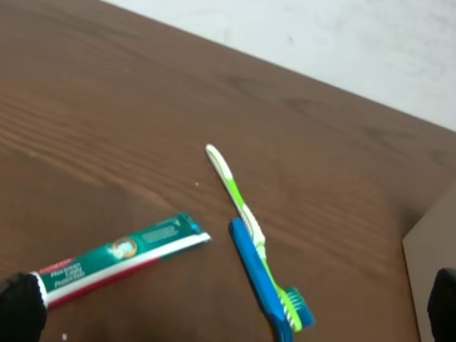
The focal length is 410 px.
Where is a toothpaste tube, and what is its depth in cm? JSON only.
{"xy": [74, 277], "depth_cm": 23.3}
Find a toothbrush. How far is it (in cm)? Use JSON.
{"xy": [297, 312], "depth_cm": 27.3}
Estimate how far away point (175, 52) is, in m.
0.54
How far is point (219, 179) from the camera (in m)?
0.37
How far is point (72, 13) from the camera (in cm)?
53.3
